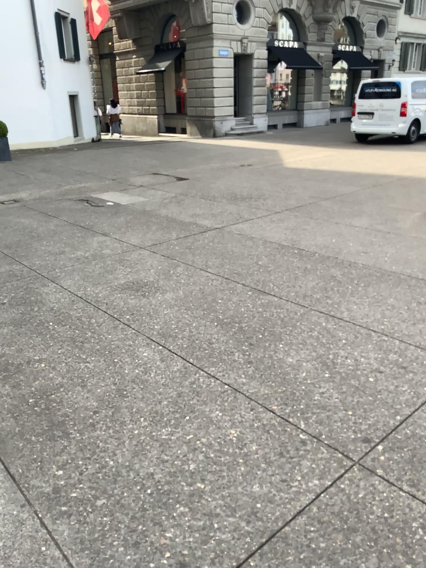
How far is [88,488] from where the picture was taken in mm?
1898

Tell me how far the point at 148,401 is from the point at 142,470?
0.48 metres

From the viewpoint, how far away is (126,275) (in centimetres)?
414

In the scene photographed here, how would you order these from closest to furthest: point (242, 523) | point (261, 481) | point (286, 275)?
point (242, 523) → point (261, 481) → point (286, 275)

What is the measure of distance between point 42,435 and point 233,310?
161 centimetres

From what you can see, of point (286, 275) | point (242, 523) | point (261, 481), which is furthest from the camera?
point (286, 275)

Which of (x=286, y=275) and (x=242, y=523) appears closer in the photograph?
(x=242, y=523)

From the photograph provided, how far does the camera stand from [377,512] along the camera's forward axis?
1738mm

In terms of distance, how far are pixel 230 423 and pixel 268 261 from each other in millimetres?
2326

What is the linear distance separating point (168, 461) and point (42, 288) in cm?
239

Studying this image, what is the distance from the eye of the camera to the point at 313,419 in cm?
225

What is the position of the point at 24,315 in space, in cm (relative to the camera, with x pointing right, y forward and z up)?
(-139, 346, -28)

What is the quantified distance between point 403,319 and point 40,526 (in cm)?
248

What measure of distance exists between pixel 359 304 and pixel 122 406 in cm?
191

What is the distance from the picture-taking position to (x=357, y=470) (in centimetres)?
193

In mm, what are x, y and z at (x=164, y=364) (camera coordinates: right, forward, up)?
(-282, 2766, -507)

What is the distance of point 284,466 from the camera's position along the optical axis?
77.5 inches

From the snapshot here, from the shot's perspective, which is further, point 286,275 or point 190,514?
point 286,275

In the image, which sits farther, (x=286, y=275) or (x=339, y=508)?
(x=286, y=275)

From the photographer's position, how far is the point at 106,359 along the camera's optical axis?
2830mm

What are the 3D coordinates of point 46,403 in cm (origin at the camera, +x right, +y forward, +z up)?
(-86, 243, -65)

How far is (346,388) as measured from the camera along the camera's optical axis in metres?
2.47

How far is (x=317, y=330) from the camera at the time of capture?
308cm
